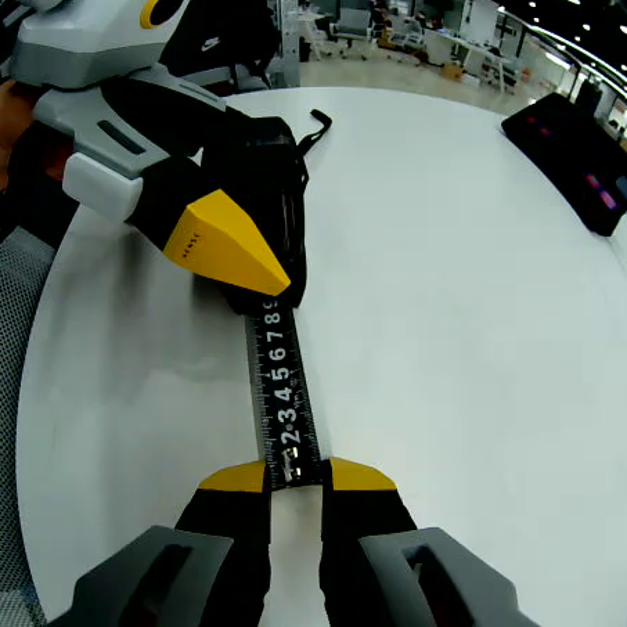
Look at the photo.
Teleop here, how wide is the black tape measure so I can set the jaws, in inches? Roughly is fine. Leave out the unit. 1
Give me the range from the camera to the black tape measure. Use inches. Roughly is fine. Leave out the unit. 5
